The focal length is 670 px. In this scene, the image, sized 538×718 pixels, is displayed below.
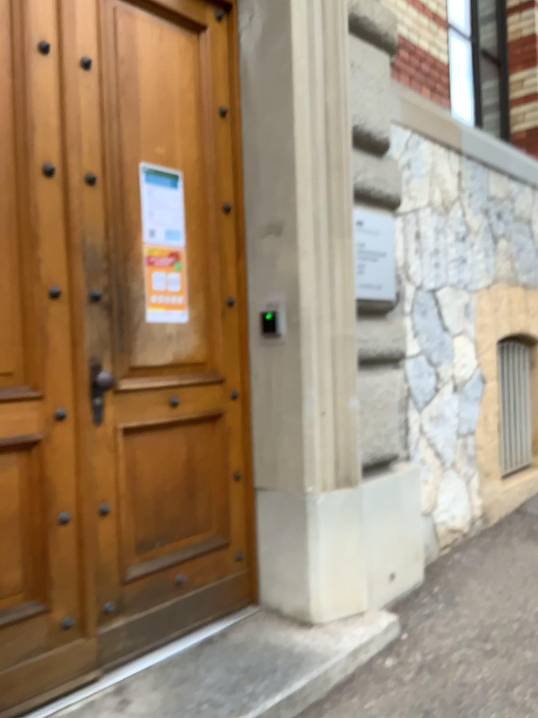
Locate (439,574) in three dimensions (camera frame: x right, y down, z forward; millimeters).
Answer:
(910, 1148, 3571)

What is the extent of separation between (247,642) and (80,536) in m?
0.83

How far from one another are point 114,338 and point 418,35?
277 centimetres

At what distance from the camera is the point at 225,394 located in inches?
113

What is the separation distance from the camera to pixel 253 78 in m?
2.83

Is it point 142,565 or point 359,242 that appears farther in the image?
point 359,242

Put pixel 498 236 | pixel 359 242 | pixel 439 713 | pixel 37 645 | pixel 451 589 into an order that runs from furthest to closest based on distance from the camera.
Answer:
pixel 498 236
pixel 451 589
pixel 359 242
pixel 439 713
pixel 37 645

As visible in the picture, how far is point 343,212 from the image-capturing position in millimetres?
2855

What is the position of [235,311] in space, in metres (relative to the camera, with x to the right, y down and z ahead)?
(-0.15, -0.21, 2.91)

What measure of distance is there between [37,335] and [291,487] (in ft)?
4.01

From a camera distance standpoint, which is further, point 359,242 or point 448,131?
point 448,131

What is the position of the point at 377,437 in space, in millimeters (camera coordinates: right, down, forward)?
(523, 380, 3219)

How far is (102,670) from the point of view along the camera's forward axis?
7.70ft

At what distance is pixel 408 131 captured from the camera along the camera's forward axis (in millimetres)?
3558

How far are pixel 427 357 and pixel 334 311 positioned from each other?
3.70 ft

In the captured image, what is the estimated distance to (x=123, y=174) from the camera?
249 centimetres

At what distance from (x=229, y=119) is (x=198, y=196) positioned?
0.42m

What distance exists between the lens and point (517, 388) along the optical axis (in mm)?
4956

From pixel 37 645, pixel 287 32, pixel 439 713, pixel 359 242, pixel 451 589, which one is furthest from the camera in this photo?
pixel 451 589

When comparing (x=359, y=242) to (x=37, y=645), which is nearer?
(x=37, y=645)

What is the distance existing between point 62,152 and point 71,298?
1.62 ft

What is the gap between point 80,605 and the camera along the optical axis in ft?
7.57

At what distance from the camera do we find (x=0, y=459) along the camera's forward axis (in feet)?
6.85
